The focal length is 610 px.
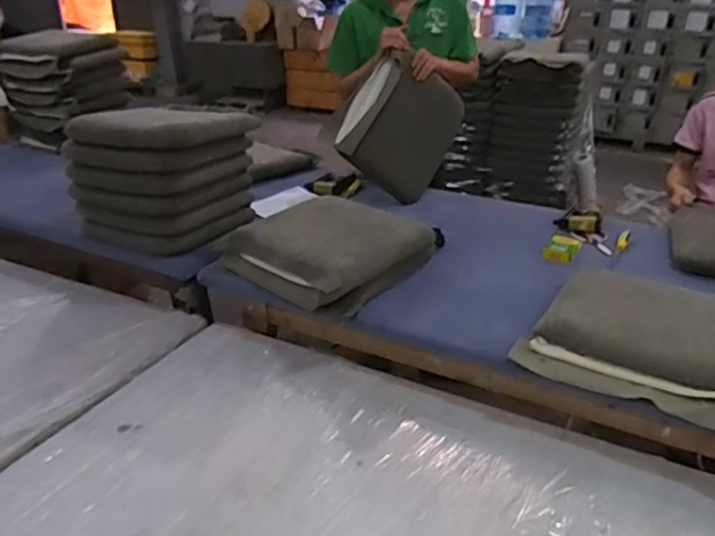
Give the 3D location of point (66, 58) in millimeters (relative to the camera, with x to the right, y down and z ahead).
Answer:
(-1221, -873, 2540)

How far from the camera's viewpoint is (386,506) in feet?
3.658

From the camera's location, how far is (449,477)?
1.187 metres

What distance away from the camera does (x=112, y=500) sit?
3.704ft

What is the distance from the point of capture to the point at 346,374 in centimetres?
147.1

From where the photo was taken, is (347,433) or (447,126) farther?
(447,126)

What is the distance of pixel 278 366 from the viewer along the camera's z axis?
4.909 ft

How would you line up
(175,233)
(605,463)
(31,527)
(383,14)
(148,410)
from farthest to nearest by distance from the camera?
(383,14) → (175,233) → (148,410) → (605,463) → (31,527)

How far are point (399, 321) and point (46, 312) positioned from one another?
1075 mm

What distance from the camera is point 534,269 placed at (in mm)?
1863

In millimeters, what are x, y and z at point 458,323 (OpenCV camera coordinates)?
(229, 128, 1389)

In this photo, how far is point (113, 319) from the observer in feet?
5.626

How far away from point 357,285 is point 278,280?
231mm

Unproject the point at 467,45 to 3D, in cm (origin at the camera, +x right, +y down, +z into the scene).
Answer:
(39.7, -81.1, 226.0)

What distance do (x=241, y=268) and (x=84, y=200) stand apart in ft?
2.033

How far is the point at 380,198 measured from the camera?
2288 mm

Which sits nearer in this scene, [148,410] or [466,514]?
[466,514]

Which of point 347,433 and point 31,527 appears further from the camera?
point 347,433

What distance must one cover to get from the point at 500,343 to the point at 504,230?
0.830m

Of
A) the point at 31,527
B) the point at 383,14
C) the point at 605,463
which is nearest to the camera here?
the point at 31,527

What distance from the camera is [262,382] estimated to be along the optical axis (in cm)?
144.3

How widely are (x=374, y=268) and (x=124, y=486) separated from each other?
0.721 m

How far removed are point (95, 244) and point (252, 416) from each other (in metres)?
0.955
